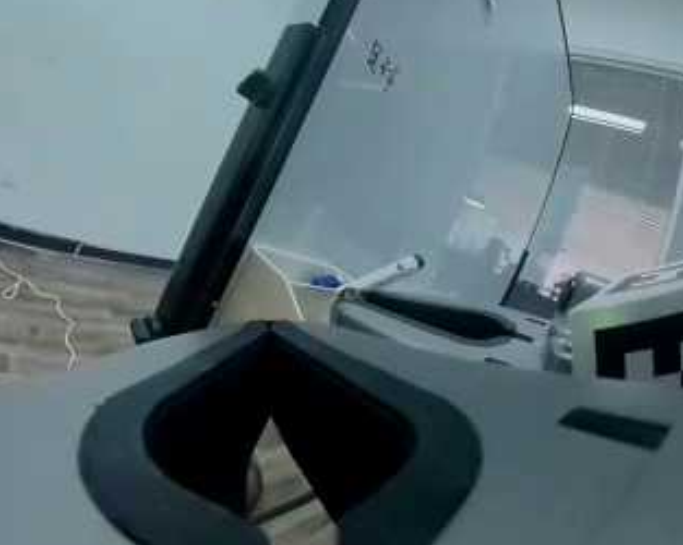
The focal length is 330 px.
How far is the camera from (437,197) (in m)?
0.449

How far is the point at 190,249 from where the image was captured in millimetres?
216

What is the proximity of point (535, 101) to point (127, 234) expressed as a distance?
2205 mm

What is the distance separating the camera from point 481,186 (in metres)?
0.561

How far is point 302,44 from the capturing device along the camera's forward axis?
0.595ft

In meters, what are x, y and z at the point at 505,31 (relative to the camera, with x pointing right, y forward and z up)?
(0.276, 0.408, 0.346)

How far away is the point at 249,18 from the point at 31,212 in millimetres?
1825

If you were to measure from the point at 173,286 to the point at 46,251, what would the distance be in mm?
2126

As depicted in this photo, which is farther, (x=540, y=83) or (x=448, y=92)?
(x=540, y=83)

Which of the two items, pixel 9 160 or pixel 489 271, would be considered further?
pixel 9 160

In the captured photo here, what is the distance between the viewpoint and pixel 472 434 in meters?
0.062

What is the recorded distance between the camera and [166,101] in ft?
5.069

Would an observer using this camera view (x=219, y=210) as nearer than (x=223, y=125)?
Yes

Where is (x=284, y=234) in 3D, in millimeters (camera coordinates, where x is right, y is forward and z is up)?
(-46, 270, 30)

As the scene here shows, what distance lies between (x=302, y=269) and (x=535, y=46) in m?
0.656

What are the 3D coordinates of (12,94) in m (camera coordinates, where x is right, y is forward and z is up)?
(-1.615, 0.947, 0.759)

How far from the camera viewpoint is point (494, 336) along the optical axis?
0.186 metres

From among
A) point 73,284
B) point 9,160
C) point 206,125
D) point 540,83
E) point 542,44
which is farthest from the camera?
point 206,125

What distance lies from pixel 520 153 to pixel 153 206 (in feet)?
6.581

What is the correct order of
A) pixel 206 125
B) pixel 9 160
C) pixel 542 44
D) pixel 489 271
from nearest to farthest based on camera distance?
pixel 542 44, pixel 489 271, pixel 9 160, pixel 206 125

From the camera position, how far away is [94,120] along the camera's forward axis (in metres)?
1.329

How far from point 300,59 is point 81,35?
1803 millimetres

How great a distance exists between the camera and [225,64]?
164.2 cm
